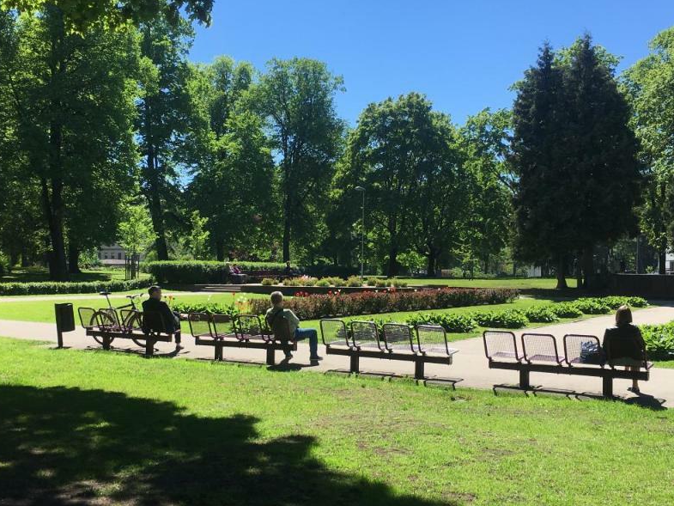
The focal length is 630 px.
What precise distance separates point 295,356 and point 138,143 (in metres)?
40.2

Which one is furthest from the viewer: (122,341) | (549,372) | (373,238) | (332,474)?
(373,238)

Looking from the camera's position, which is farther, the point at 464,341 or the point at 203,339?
the point at 464,341

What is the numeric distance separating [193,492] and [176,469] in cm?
68

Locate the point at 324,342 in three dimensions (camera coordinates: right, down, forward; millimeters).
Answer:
(-277, 1835, 12961)

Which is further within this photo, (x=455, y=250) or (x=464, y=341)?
(x=455, y=250)

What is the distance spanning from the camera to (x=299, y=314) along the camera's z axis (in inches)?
823

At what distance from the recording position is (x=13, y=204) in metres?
42.5

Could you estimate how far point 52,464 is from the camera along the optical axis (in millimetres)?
5503

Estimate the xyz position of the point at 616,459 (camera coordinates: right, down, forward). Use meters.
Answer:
(2.65, 1.96, 6.11)

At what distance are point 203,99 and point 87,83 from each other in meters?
18.3

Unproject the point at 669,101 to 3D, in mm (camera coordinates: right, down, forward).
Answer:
(23233, -10581, 45542)

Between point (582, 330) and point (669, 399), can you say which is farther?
point (582, 330)

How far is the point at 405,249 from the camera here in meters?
64.0

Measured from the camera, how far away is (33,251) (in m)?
66.2

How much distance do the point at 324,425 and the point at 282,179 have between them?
56.6 m

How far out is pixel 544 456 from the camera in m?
6.10

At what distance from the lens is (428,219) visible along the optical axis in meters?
60.0

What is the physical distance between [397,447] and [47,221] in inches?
1762

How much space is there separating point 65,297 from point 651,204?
40276mm

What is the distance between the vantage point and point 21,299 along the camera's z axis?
93.1 ft

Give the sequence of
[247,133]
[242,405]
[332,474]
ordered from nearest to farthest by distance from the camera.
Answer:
[332,474]
[242,405]
[247,133]

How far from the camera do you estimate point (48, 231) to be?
1992 inches
